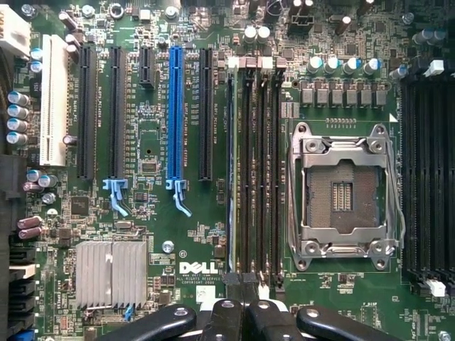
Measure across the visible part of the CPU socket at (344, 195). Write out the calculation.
Real size: about 8.4 cm
Edge pixels: (344, 137), (345, 257)
Size in pixels = sqrt((345 - 344)^2 + (257 - 137)^2) = 120 px
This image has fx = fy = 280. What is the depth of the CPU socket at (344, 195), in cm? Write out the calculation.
Distance from the camera = focal length * real size / size in pixels = 280 * 8.4 / 120 = 19.6 cm
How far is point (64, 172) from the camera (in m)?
0.194
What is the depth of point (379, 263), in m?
0.198
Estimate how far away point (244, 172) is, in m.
0.195
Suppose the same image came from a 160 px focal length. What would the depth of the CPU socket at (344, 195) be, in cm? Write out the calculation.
Distance from the camera = focal length * real size / size in pixels = 160 * 8.4 / 120 = 11.2 cm
